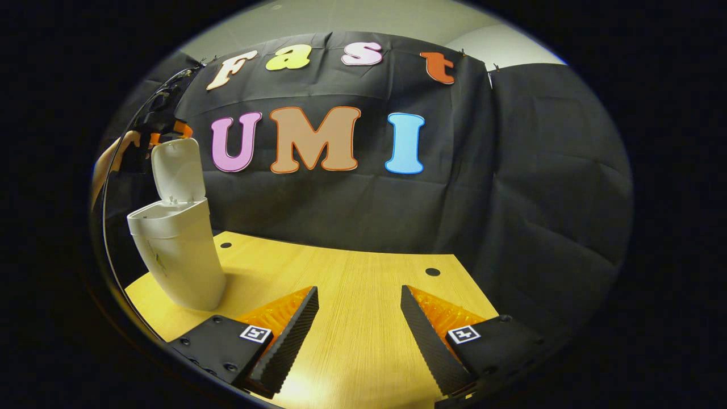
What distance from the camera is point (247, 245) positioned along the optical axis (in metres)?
0.59

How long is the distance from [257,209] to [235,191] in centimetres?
13.3

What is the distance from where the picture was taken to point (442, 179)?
0.64 m

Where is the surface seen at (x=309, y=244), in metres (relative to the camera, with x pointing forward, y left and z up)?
(0.720, 0.196, -0.099)

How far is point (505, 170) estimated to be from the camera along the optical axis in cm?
60.1

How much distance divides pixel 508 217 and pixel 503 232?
0.08 meters

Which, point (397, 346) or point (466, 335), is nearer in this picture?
point (466, 335)

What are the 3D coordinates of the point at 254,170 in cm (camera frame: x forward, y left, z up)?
(60.7, 39.3, 22.1)

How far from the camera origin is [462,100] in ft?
1.81

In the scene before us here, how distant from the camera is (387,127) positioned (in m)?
0.58

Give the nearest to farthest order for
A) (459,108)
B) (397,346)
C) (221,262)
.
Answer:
1. (397,346)
2. (221,262)
3. (459,108)

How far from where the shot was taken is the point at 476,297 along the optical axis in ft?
1.26

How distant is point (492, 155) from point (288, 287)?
3.087 feet

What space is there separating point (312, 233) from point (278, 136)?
436 mm

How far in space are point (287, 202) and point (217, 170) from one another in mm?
375

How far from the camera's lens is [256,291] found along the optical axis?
37.3 cm

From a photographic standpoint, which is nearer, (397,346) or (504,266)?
(397,346)

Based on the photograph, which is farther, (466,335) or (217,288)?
(217,288)

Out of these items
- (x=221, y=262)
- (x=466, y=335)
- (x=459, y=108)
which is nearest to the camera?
(x=466, y=335)

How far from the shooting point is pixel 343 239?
71.3cm

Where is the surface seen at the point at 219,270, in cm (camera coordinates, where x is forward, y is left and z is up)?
(34.3, 33.6, -13.2)

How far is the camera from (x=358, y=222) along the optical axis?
69.0 cm

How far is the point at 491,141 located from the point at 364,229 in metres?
0.72
